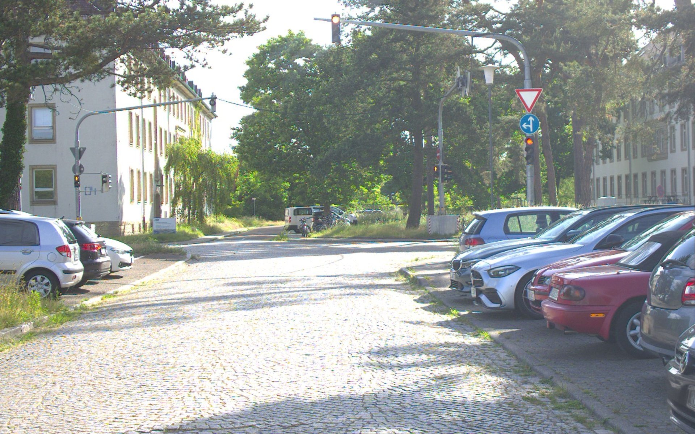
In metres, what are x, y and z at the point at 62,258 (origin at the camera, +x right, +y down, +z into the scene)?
(-4.82, 0.77, 21.13)

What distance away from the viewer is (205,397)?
9.98 m

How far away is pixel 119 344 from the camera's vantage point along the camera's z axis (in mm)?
14141

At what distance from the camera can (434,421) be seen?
8995mm

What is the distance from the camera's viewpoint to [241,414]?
929 cm

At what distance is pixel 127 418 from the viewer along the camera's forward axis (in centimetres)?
916

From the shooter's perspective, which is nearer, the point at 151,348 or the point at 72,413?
the point at 72,413

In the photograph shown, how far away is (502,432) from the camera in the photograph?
852 cm

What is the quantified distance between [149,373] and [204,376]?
62 centimetres

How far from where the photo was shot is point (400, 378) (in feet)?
36.7

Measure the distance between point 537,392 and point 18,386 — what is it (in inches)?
182

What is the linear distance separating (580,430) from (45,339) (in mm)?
8493

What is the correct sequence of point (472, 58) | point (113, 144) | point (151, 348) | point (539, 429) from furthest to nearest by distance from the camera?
point (113, 144), point (472, 58), point (151, 348), point (539, 429)

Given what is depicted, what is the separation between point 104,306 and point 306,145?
56.1 m

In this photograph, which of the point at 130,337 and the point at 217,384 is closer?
the point at 217,384

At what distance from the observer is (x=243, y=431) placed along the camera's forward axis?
8556 mm

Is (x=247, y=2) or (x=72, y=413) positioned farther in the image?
(x=247, y=2)

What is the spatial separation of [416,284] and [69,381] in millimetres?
14413

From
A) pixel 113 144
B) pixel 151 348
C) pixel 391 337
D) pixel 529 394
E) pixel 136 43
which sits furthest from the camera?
pixel 113 144

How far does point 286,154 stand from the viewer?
7891 centimetres

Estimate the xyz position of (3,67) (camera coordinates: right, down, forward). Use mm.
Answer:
(-10414, -4404, 37735)

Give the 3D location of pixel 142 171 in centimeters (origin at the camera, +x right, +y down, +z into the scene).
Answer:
(-1217, -243, 7448)

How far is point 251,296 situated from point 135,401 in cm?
1142
